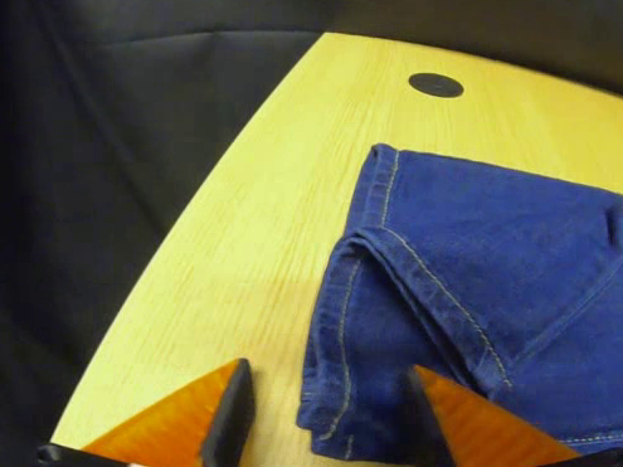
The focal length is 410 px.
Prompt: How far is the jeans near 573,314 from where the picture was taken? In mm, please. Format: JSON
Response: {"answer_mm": 155}

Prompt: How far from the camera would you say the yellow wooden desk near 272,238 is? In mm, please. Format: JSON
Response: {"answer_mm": 199}

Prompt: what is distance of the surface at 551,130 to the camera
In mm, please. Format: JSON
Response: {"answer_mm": 303}

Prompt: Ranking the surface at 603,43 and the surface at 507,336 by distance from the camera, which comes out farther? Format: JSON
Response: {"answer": "surface at 603,43"}

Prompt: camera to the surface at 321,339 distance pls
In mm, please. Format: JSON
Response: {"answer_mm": 150}

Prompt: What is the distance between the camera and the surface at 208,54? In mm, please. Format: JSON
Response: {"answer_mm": 466}

